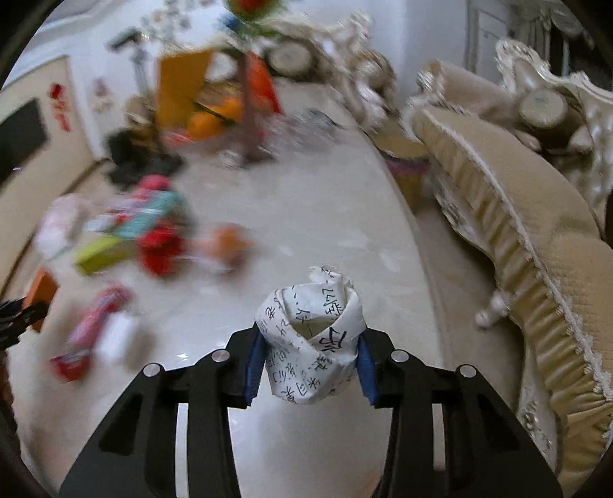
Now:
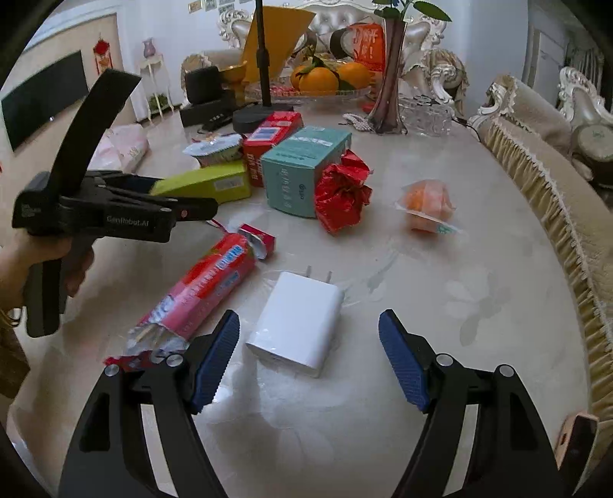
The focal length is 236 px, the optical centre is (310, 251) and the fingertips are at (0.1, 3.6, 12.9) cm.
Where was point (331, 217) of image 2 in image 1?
[154, 270]
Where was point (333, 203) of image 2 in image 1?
[149, 262]
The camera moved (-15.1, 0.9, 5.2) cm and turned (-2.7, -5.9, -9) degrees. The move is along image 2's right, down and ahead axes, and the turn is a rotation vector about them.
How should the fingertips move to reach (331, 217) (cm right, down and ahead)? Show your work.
Same point in image 1: (154, 270)
Lens distortion: too large to triangulate
Depth ≈ 16.2 cm
Right of the camera = (x − centre x) × depth / focal length = (331 − 310) × 16.2 / 236 = 1.4 cm
Down from the camera = (y − centre y) × depth / focal length = (217 − 251) × 16.2 / 236 = -2.3 cm
Offset = (right, down, depth) − fingertips = (1.4, -2.3, 16.2) − (0.1, 3.6, 12.9) = (1.3, -5.9, 3.3) cm
Would closing now pinch that exact spot? no
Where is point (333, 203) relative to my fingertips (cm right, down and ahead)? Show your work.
Same point in image 1: (149, 262)
Lens distortion: too large to triangulate
Depth ≈ 15.6 cm
Right of the camera = (x − centre x) × depth / focal length = (333 − 310) × 15.6 / 236 = 1.5 cm
Down from the camera = (y − centre y) × depth / focal length = (203 − 251) × 15.6 / 236 = -3.2 cm
Offset = (right, down, depth) − fingertips = (1.5, -3.2, 15.6) − (0.1, 3.6, 12.9) = (1.4, -6.8, 2.7) cm
Would closing now pinch that exact spot? no
